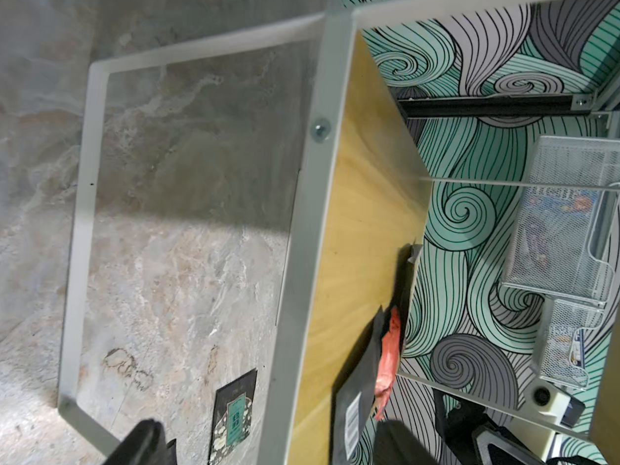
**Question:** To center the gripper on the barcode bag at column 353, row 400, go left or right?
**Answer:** right

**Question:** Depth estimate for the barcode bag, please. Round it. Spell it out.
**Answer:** nineteen centimetres

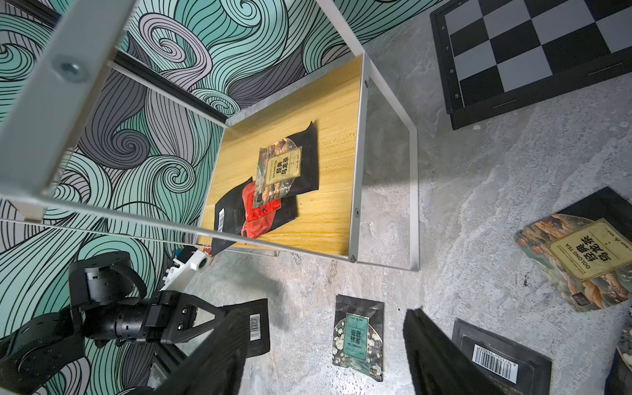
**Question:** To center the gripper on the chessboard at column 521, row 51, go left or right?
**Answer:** right

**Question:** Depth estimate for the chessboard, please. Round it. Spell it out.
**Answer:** twenty-five centimetres

